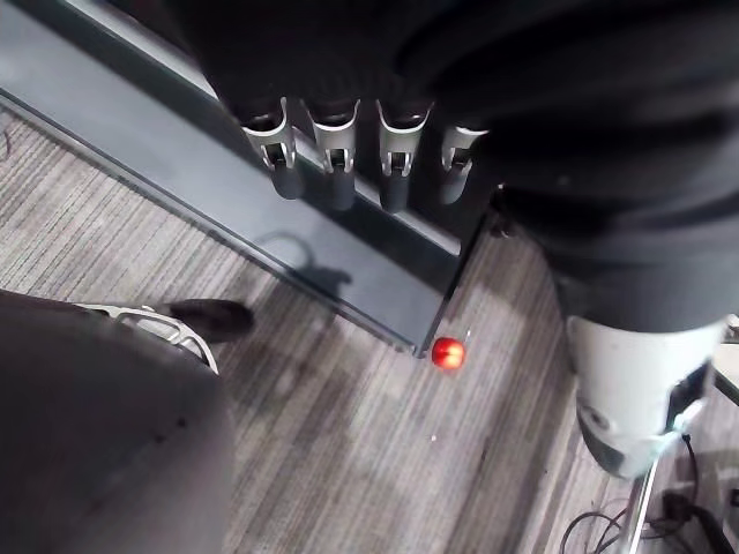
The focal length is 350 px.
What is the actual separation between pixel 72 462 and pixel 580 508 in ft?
3.103

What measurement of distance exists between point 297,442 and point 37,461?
524 mm

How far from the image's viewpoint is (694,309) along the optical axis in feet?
0.236

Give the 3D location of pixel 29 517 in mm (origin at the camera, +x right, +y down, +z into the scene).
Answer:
(-99, 65, 97)

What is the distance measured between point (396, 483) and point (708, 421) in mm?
916

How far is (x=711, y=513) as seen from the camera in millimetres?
923

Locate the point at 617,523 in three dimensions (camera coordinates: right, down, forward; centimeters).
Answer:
(53.8, 53.8, 80.2)

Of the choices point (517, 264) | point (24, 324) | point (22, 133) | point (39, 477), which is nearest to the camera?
point (39, 477)

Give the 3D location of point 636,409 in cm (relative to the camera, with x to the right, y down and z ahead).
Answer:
(7.0, 3.3, 9.6)

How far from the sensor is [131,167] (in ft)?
1.395

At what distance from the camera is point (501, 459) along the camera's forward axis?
71.3 centimetres

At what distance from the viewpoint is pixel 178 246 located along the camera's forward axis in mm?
554

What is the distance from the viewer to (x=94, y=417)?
135 millimetres

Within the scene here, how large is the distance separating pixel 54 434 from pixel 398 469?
61.1cm

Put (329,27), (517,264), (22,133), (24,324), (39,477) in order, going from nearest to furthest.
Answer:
(329,27)
(39,477)
(24,324)
(22,133)
(517,264)

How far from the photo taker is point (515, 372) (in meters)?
0.745

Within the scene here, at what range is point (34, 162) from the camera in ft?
1.646

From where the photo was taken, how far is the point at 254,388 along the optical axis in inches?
22.58

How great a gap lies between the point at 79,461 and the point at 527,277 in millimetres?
790

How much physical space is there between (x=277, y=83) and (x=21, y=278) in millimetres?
628

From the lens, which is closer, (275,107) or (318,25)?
(318,25)

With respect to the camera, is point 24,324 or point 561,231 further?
point 24,324
